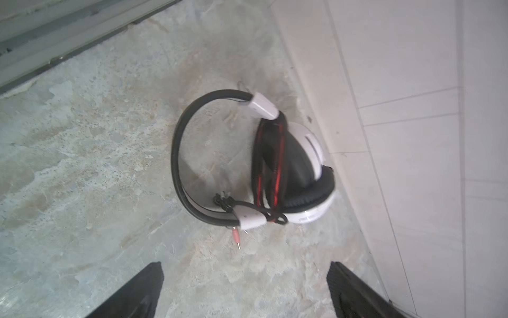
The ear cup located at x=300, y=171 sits 148 millimeters from the gripper's fingertips.
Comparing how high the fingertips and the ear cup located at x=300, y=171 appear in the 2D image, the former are lower.
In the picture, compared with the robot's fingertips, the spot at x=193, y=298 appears lower.
